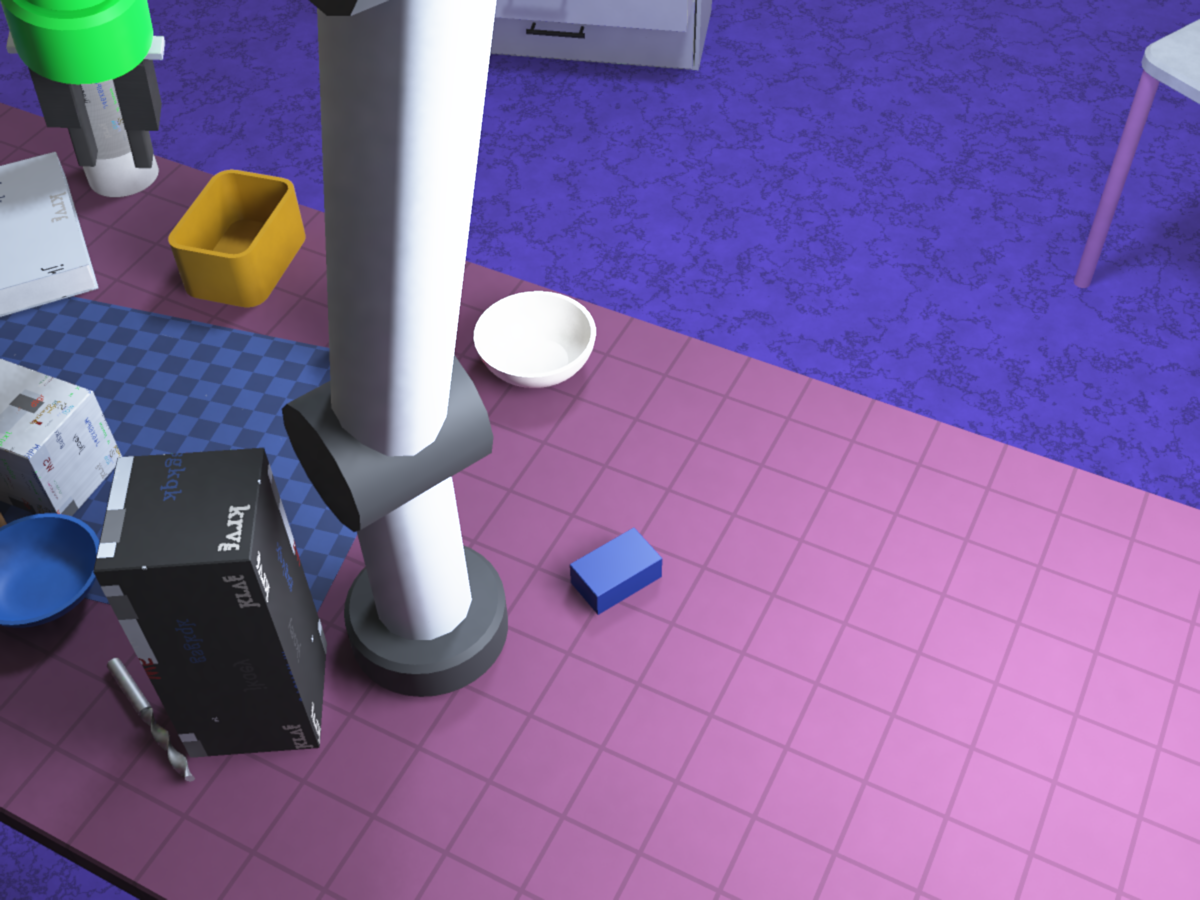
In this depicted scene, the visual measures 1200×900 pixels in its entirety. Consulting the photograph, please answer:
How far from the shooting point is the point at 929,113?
270.2 centimetres

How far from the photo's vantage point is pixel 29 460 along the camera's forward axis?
87.9cm

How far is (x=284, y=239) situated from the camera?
1.088m

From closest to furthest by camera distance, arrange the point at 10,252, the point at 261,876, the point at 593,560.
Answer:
the point at 261,876 → the point at 593,560 → the point at 10,252

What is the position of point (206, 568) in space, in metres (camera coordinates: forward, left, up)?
(0.672, 0.196, -0.059)

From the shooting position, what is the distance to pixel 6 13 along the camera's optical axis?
0.790m

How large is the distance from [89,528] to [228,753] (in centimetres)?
19.4

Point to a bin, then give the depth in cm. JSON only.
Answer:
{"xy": [232, 231], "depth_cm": 113.0}

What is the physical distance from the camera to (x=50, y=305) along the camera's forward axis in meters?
1.078

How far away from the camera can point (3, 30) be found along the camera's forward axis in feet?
9.742

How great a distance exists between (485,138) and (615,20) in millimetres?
341

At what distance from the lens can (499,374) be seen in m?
0.982

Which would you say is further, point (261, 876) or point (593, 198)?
point (593, 198)

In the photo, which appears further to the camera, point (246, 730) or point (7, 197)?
point (7, 197)

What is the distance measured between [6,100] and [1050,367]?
2.140 meters

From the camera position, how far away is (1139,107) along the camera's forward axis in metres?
2.079

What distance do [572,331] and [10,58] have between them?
2.369m

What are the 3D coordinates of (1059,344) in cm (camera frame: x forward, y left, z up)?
(227.2, -77.5, 17.8)
